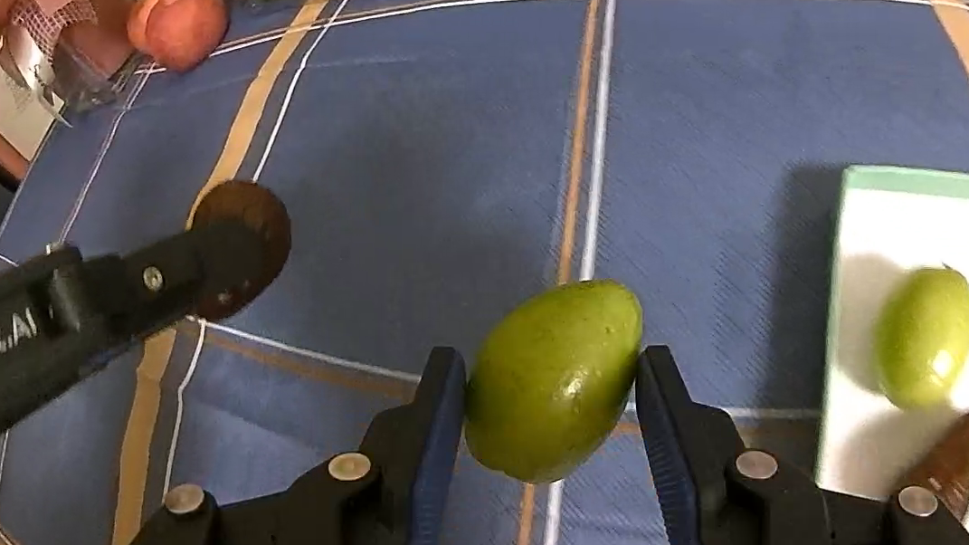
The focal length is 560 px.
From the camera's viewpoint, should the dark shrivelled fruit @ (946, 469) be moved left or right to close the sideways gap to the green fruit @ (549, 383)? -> Left
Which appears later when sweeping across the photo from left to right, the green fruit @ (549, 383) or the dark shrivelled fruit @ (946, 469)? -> The dark shrivelled fruit
